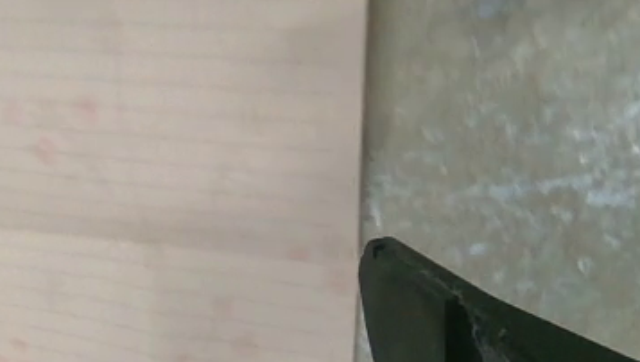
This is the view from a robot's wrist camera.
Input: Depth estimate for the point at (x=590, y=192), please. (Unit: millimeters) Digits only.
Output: 213
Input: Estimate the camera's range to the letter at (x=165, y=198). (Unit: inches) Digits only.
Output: 9.2
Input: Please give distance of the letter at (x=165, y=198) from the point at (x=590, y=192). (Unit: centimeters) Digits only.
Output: 11.6
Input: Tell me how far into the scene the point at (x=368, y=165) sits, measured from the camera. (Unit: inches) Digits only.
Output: 8.6
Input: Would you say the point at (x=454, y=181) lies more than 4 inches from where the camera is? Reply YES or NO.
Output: YES.
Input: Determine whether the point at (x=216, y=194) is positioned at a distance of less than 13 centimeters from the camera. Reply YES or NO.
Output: NO.
